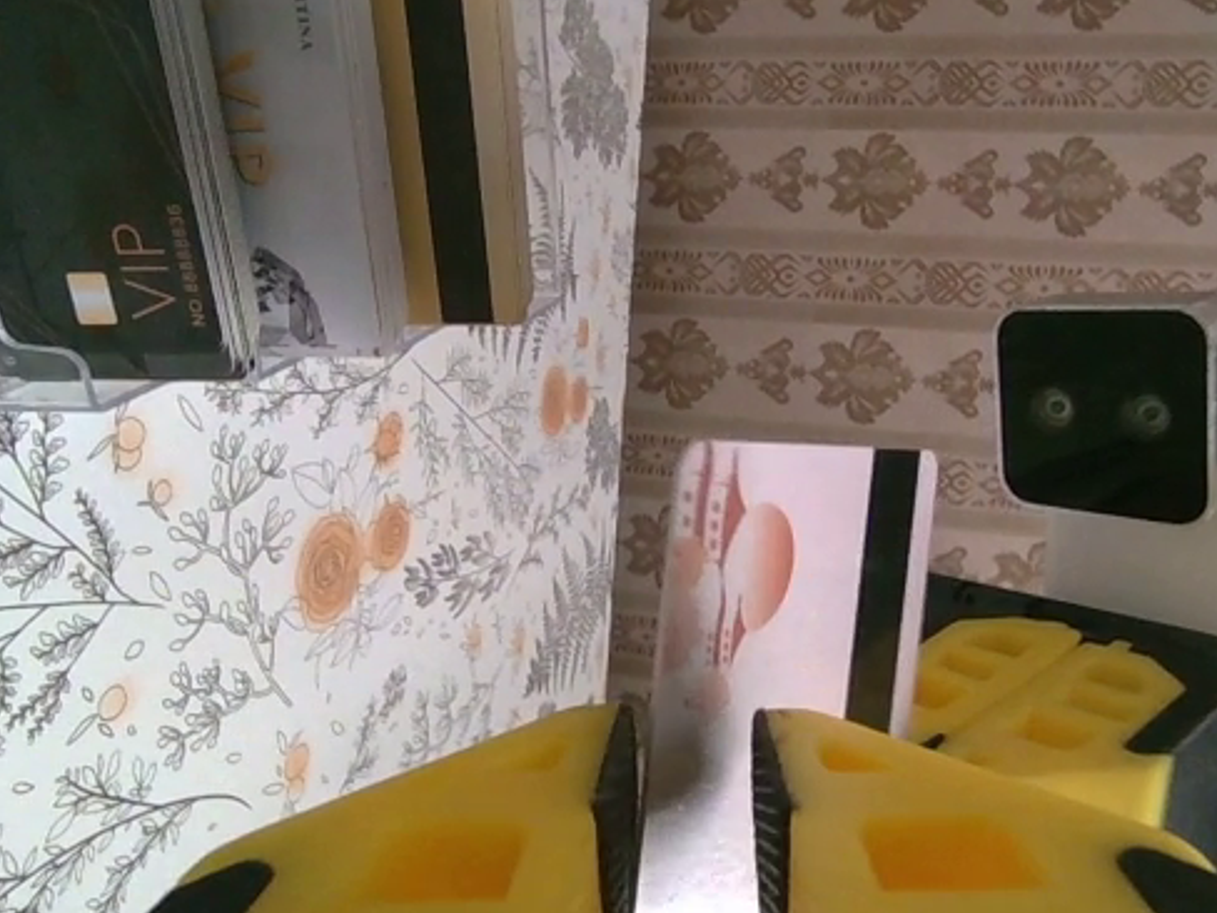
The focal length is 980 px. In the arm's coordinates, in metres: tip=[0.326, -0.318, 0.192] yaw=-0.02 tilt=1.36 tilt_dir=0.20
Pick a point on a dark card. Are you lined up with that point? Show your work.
Dark card: pixel (33, 33)
Going straight down, the gripper lands at: (688, 750)
Gap right in the image ≈ 0.074 m (measured parallel to the ground, though from here the point appears left of the landing spot)
Gap up in the image ≈ 0.081 m
Image right, in the arm's axes = (cos(yaw), sin(yaw)) = (cos(-0.02), sin(-0.02)) = (1.000, -0.020)
Image up, in the arm's axes = (-sin(yaw), cos(yaw)) = (0.020, 1.000)
Move = gap right × image right + gap up × image up = 0.074 × (1.000, -0.020) + 0.081 × (0.020, 1.000) = (0.076, 0.080) m
Target = tip + move = (0.326, -0.318) + (0.076, 0.080) = (0.402, -0.238) m
Length of the move = √(0.076² + 0.080²) = 0.110 m
Lined up (within 0.02 m)? 0.110 ≥ 0.02, so no
